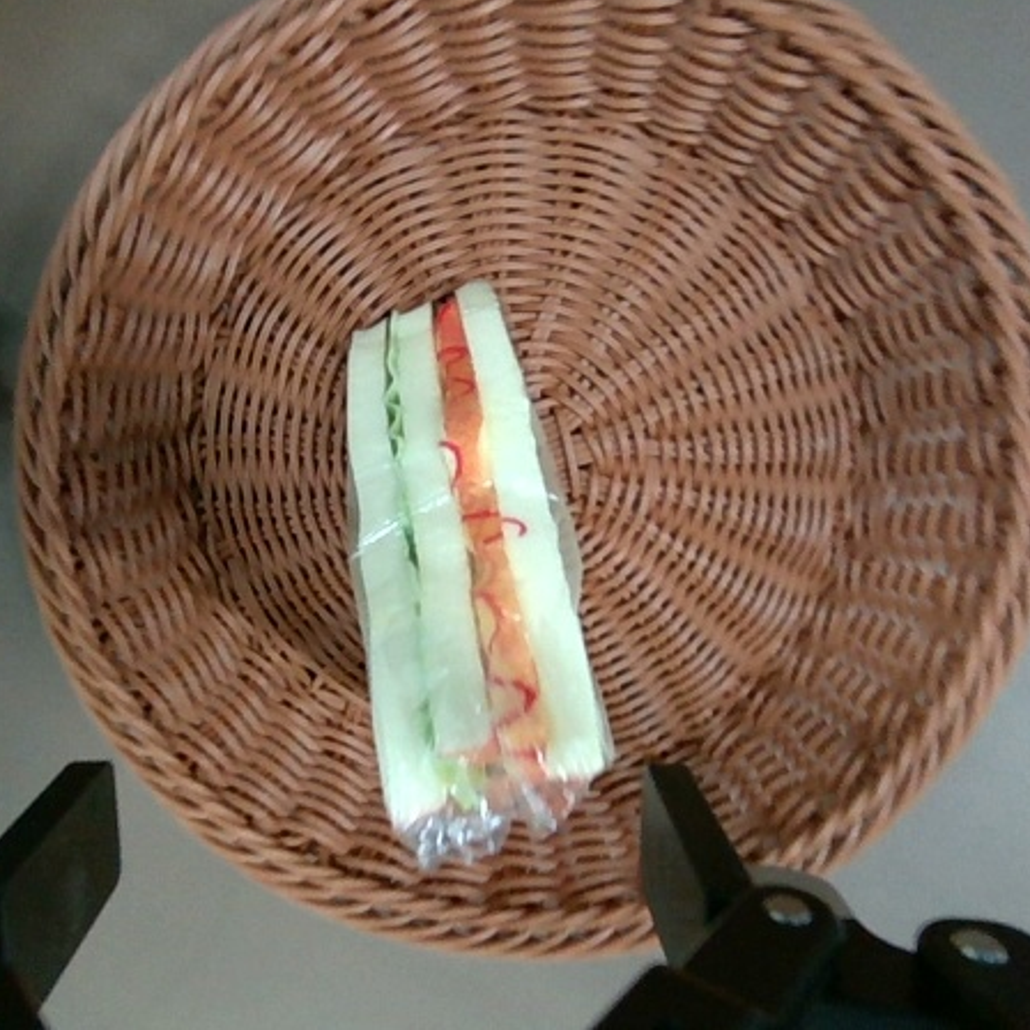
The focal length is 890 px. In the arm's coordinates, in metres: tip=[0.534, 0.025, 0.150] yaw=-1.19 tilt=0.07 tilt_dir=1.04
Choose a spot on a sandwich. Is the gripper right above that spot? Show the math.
Sandwich: at (465, 580)
Going straight down, the gripper lands at: (401, 715)
Error right in the image ≈ 0.014 m
Error up in the image ≈ 0.026 m
Image right, in the arm's axes = (cos(yaw), sin(yaw)) = (cos(-1.19), sin(-1.19)) = (0.372, -0.928)
Image up, in the arm's axes = (-sin(yaw), cos(yaw)) = (0.928, 0.372)
Move = error right · image right + error up · image up = 0.014 · (0.372, -0.928) + 0.026 · (0.928, 0.372) = (0.029, -0.003) m
Goal = tip + move = (0.534, 0.025) + (0.029, -0.003) = (0.563, 0.022) m
Distance to move = √(0.029² + (-0.003)²) = 0.029 m
Lined up (within 0.02 m)? 0.029 ≥ 0.02, so no
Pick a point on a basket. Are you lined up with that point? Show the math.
Basket: at (815, 274)
Going straight down, the gripper lands at: (401, 715)
Error right in the image ≈ 0.122 m
Error up in the image ≈ 0.105 m
Image right, in the arm's axes = (cos(yaw), sin(yaw)) = (cos(-1.19), sin(-1.19)) = (0.372, -0.928)
Image up, in the arm's axes = (-sin(yaw), cos(yaw)) = (0.928, 0.372)
Move = error right · image right + error up · image up = 0.122 · (0.372, -0.928) + 0.105 · (0.928, 0.372) = (0.143, -0.074) m
Goal = tip + move = (0.534, 0.025) + (0.143, -0.074) = (0.677, -0.049) m
Distance to move = √(0.143² + (-0.074)²) = 0.161 m
Lined up (within 0.02 m)? 0.161 ≥ 0.02, so no
